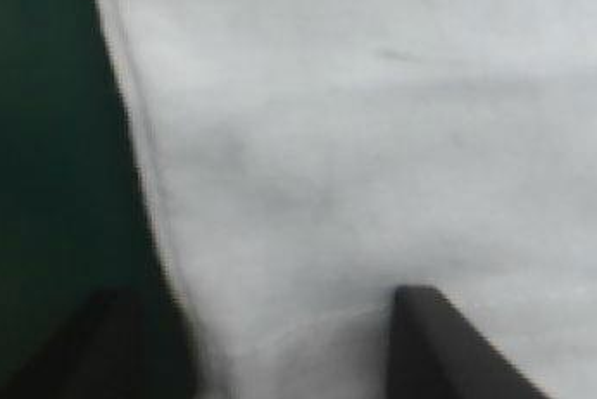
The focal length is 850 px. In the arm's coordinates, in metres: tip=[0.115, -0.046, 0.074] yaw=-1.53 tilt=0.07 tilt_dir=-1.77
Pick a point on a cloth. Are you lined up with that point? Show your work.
Cloth: at (463, 26)
Spot straight below the gripper: (273, 347)
Error right in the image ≈ 0.026 m
Error up in the image ≈ 0.045 m
Image right, in the arm's axes = (cos(yaw), sin(yaw)) = (cos(-1.53), sin(-1.53)) = (0.041, -0.999)
Image up, in the arm's axes = (-sin(yaw), cos(yaw)) = (0.999, 0.041)
Move = error right * image right + error up * image up = 0.026 * (0.041, -0.999) + 0.045 * (0.999, 0.041) = (0.046, -0.024) m
Goal = tip + move = (0.115, -0.046) + (0.046, -0.024) = (0.161, -0.070) m
Distance to move = sqrt(0.046^2 + (-0.024)^2) = 0.052 m
Lined up (within 0.02 m)? 0.052 >= 0.02, so no
